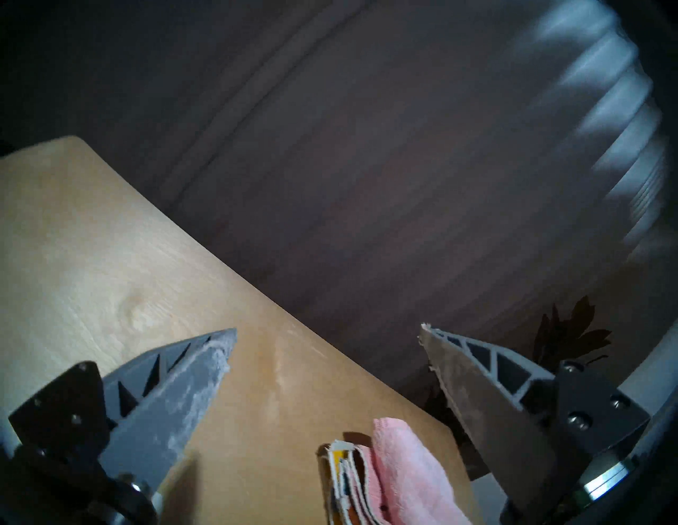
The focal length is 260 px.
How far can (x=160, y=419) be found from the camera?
60 millimetres

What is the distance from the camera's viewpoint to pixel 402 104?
817 mm

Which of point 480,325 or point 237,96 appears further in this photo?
point 480,325

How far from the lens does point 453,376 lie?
8.4 cm

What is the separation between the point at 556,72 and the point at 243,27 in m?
1.17

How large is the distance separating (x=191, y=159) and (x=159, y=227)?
0.61 metres

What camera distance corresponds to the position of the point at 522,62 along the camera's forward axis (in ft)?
2.49

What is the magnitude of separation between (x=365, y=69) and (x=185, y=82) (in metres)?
0.58

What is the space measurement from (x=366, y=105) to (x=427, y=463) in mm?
938

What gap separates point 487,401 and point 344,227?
94.7cm

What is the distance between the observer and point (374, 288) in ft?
3.69

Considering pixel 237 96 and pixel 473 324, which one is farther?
pixel 473 324

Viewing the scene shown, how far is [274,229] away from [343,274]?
34.0 centimetres

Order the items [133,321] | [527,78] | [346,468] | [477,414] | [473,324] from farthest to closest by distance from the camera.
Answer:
[473,324] > [527,78] > [346,468] > [133,321] > [477,414]

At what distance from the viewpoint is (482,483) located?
73.2cm

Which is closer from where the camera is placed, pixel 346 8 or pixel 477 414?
pixel 477 414

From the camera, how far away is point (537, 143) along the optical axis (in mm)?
890

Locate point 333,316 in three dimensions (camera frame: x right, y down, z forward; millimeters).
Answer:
(-4, 256, 1186)

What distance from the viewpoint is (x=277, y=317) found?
18.13 inches

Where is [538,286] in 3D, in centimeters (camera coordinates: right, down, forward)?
(102.8, 13.1, 118.2)

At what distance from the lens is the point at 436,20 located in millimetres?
696

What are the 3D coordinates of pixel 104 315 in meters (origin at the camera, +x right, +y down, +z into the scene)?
(-0.231, 0.055, 0.224)

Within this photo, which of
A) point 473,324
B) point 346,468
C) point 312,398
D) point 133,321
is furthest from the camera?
point 473,324
